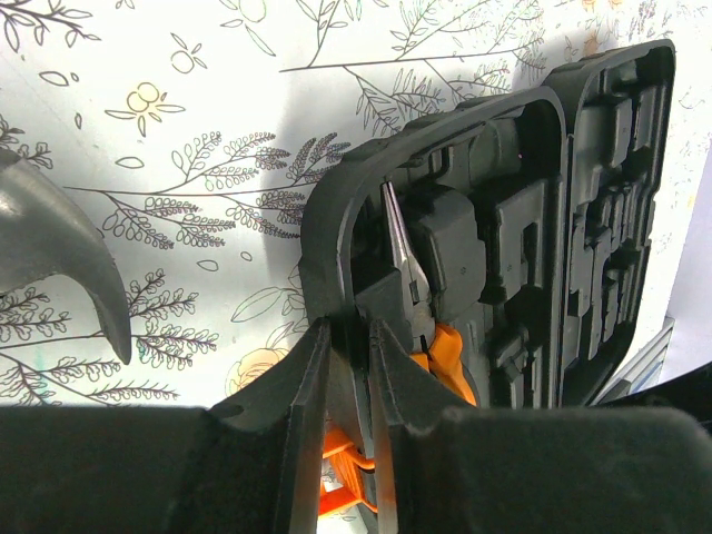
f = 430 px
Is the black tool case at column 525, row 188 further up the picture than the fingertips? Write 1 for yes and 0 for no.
1
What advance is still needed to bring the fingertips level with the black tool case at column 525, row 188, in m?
Around 0.075 m
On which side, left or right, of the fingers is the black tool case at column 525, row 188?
Right
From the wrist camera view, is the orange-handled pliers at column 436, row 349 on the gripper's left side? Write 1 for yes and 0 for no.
0
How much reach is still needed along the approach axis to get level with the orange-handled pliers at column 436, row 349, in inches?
Around 0.4 in
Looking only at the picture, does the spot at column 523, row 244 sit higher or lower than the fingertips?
Higher
